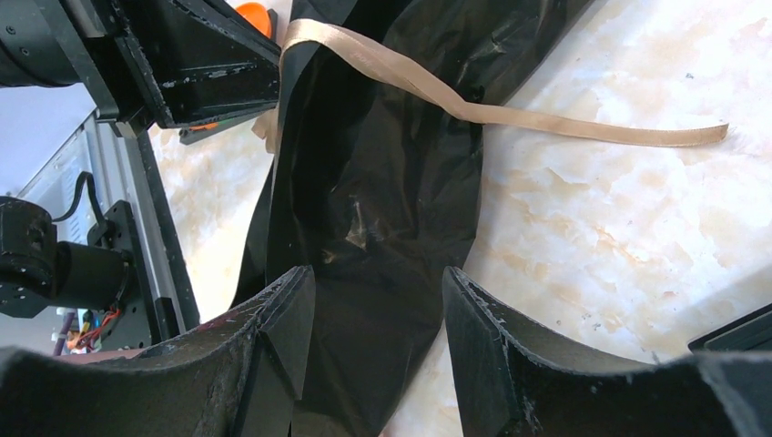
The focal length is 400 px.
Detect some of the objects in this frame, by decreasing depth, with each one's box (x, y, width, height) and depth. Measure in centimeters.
1. black object: [0, 0, 280, 137]; 19.4 cm
2. black object: [688, 304, 84, 47]; 17.6 cm

